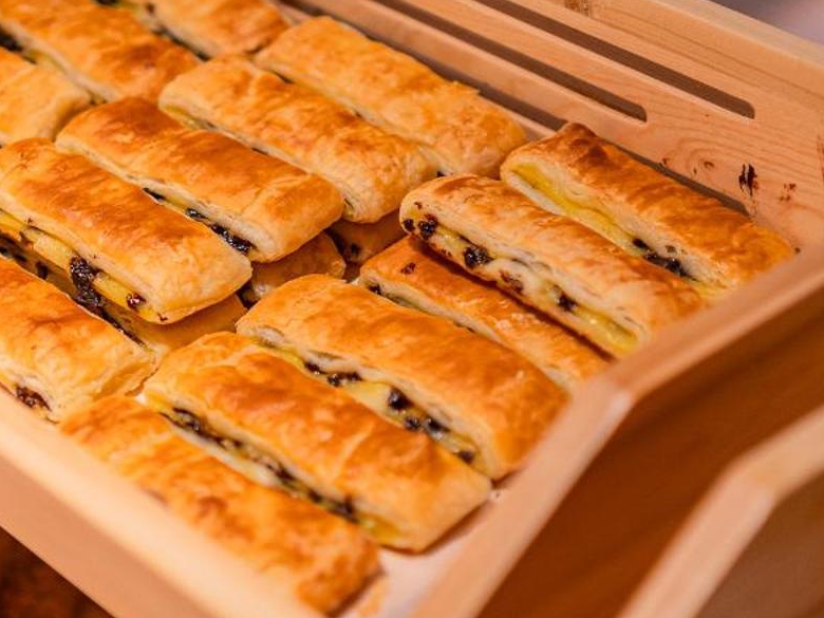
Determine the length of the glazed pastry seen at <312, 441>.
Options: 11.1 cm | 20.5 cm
11.1 cm
